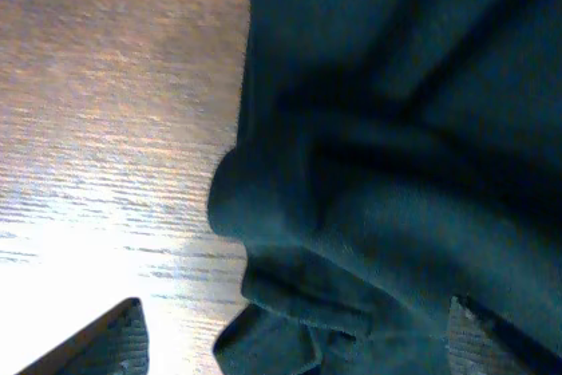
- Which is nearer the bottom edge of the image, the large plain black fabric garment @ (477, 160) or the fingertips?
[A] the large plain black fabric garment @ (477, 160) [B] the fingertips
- B
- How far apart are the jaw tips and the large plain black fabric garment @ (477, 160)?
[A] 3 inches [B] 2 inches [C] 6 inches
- A
